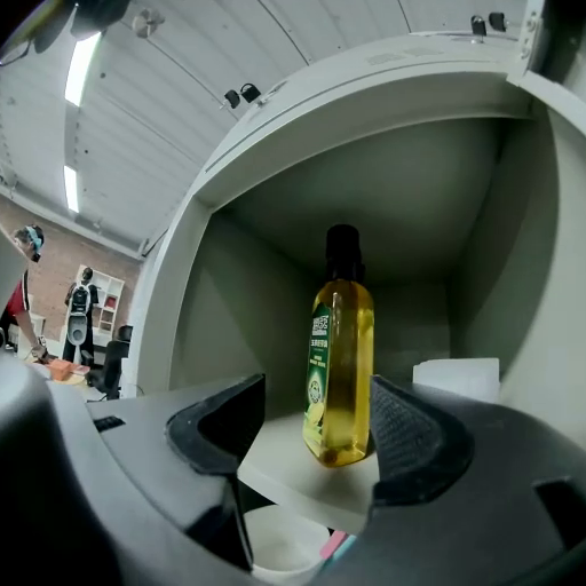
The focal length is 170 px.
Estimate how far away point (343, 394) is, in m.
0.113
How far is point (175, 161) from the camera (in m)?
1.356
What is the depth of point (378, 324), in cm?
38.2
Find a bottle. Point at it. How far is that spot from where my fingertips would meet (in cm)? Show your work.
Where the fingertips would meet: at (303, 372), depth ≈ 10.7 cm
Bottle: at (341, 337), depth ≈ 12.5 cm
Ahead = object depth − fingertip depth = 12.5 − 10.7 = 1.8 cm
Right of the fingertips ≈ 2.8 cm
Down from the fingertips ≈ -1.9 cm
Total distance = √(ahead² + right² + down²) = √(1.8² + 2.8² + (-1.9)²) = 3.8 cm
